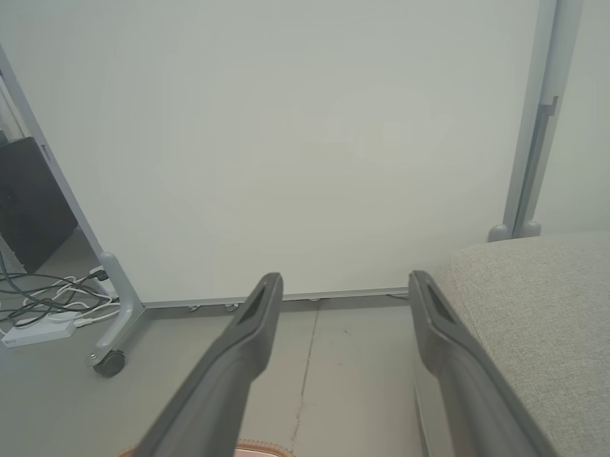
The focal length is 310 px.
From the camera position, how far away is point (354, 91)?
58.9cm

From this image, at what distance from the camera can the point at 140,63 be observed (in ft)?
2.011

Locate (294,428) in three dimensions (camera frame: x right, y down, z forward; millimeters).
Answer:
(-21, 384, 571)

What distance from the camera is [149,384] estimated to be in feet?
2.403

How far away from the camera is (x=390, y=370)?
64.7cm

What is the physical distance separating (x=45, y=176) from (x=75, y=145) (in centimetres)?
116.2

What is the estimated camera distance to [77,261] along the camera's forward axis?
1.397 metres

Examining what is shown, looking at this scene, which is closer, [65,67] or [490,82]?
[490,82]

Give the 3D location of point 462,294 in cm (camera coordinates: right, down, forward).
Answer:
(19.1, 7.9, 35.3)

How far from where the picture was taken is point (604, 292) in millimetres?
271

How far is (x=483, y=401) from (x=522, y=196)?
0.735 metres

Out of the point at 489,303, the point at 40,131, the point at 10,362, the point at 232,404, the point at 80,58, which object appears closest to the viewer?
the point at 232,404

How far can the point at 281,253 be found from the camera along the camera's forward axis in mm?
769

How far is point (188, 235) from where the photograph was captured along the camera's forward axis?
0.775 m

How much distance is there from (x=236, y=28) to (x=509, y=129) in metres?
0.532

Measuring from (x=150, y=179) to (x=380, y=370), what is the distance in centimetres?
65.0

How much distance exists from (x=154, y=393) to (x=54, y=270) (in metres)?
0.958

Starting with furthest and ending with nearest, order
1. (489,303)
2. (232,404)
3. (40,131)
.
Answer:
(40,131)
(489,303)
(232,404)

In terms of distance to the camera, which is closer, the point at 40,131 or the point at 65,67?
the point at 65,67

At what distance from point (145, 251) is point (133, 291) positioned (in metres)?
0.143

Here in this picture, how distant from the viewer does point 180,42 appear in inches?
23.24

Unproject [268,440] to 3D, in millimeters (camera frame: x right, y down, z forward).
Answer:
(-69, 397, 560)

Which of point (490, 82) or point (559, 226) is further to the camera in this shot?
point (559, 226)
